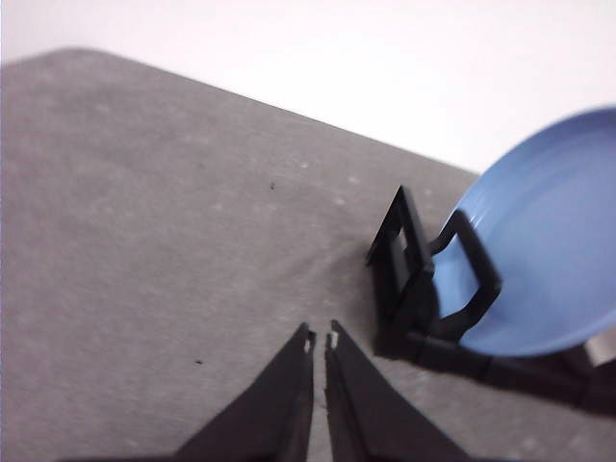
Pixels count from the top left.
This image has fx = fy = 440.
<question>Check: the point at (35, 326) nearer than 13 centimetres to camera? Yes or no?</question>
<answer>No</answer>
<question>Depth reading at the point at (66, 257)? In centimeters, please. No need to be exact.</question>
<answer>29 centimetres</answer>
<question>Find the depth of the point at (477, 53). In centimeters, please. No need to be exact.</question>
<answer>65 centimetres</answer>
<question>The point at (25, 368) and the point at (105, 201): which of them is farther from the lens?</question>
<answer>The point at (105, 201)</answer>
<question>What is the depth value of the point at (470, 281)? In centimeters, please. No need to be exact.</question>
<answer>36 centimetres</answer>
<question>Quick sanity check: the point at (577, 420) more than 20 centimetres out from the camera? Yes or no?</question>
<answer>Yes</answer>
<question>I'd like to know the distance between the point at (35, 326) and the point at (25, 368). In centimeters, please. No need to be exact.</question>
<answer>3 centimetres</answer>
